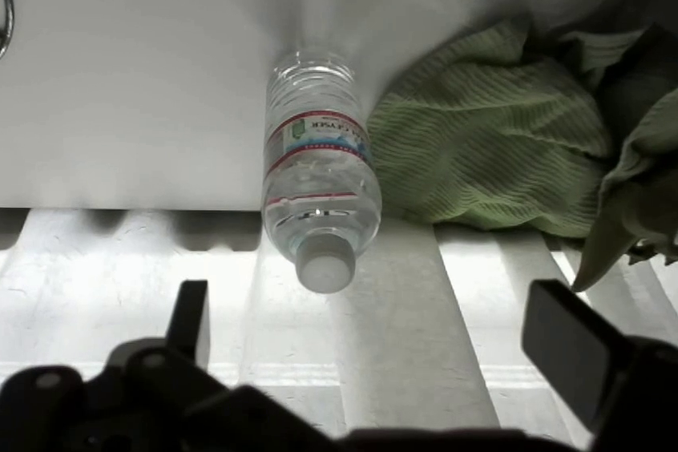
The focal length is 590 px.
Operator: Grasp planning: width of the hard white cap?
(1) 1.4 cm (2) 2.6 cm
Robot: 2
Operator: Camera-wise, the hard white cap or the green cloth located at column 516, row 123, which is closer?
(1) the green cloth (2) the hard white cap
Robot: 2
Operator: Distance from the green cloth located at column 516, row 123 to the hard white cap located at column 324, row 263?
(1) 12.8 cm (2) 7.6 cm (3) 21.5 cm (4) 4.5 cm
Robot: 3
